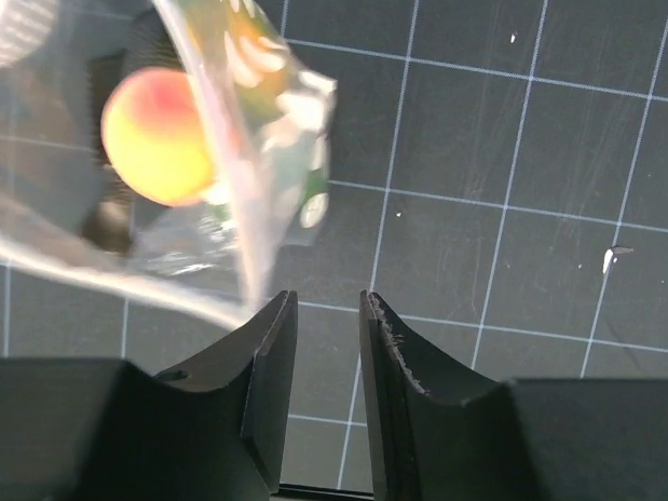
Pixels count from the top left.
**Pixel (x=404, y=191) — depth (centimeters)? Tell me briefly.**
Pixel (x=404, y=191) lies at roughly 36.2 centimetres from the camera.

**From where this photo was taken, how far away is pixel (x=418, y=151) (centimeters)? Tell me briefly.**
Pixel (x=418, y=151) appears at a camera distance of 35.7 centimetres.

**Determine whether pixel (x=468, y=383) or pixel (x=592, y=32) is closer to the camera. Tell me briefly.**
Measured from the camera, the closer of pixel (x=468, y=383) and pixel (x=592, y=32) is pixel (x=468, y=383).

